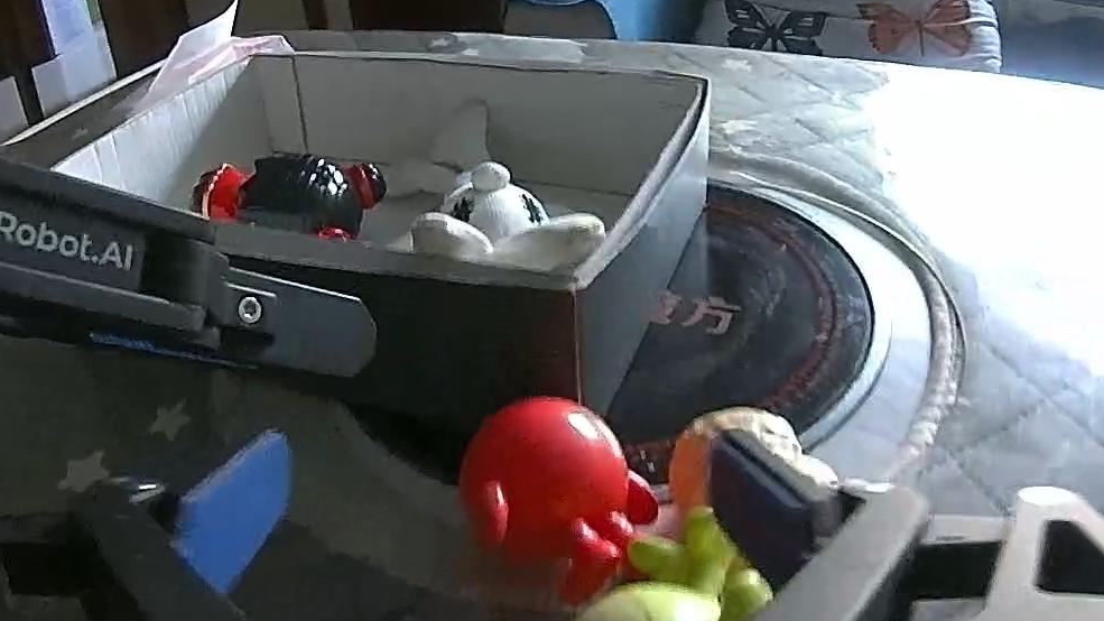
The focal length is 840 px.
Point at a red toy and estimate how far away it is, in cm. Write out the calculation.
Pixel: (549, 488)
Endpoints: (508, 558), (602, 422)
Apparent size = √((602 - 508)² + (558 - 422)²) = 165 px
Real size ≈ 4.6 cm
Distance from the camera = focal length · real size / apparent size = 840 · 4.6 / 165 = 23.4 cm
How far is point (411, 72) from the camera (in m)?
0.45
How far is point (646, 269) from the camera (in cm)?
30.9
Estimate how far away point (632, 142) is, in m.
0.41
